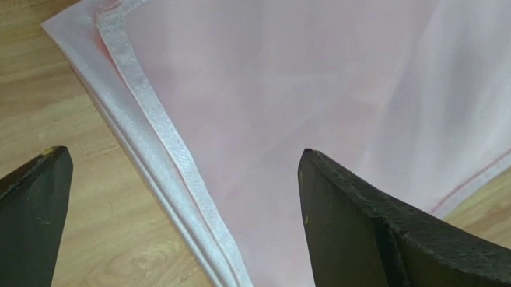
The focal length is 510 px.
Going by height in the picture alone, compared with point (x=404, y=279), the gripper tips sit higher.
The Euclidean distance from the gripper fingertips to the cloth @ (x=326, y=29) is 0.113 m.
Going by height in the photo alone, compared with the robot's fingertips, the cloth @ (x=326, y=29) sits higher.
